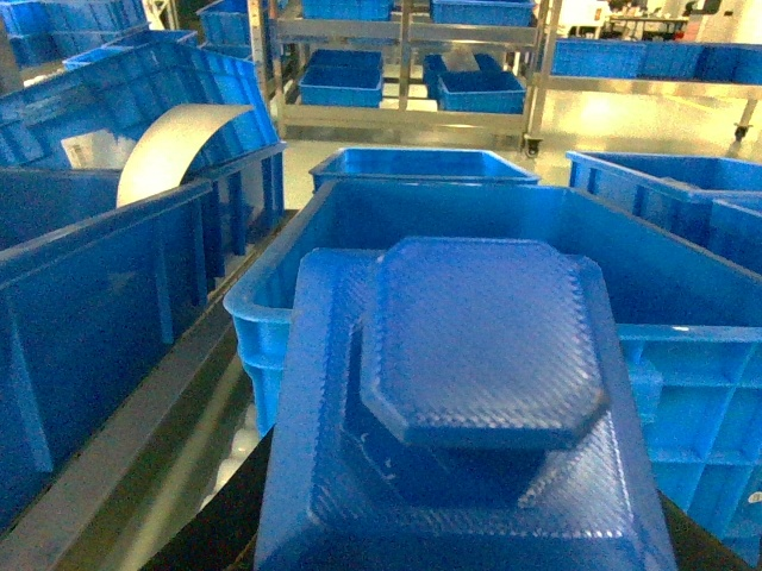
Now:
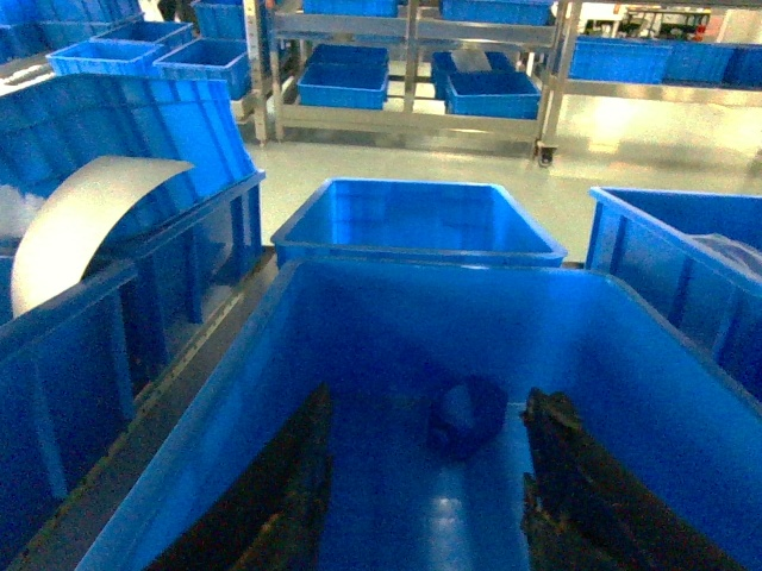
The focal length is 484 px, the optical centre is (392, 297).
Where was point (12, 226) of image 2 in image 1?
[106, 163]
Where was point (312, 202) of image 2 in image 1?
[333, 159]
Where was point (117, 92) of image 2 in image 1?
[188, 59]
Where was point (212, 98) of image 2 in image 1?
[246, 75]
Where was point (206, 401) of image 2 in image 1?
[298, 223]
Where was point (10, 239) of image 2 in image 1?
[110, 169]
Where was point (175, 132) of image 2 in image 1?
[224, 97]
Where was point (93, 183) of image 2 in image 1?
[181, 119]
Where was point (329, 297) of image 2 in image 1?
[357, 212]
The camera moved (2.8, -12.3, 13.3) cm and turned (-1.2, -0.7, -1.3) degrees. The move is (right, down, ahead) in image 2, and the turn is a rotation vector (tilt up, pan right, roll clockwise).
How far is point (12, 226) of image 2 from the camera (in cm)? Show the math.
Same point in image 1: (106, 163)
Lens distortion: small
Corrected for the turn = (106, 163) rotated by (1.2, 0.7, 1.3) degrees = (115, 147)
Parallax in x = 115 - 12 = 103 px
Pixels from centre = 115 - 392 = -277 px
Depth = (focal length * move right - pixels from centre * move ahead) / parallax = (484 * 2.8 - (-277) * 13.3) / 103 = (1355.2 - (-3684.1)) / 103 = 5039.3 / 103 = 48.9 cm
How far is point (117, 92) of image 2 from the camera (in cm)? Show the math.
Same point in image 1: (188, 59)
Lens distortion: small
Corrected for the turn = (188, 59) rotated by (1.2, 0.7, 1.3) degrees = (198, 43)
Parallax in x = 198 - 117 = 81 px
Pixels from centre = 198 - 392 = -194 px
Depth = (focal length * move right - pixels from centre * move ahead) / parallax = (484 * 2.8 - (-194) * 13.3) / 81 = (1355.2 - (-2580.2)) / 81 = 3935.4 / 81 = 48.6 cm
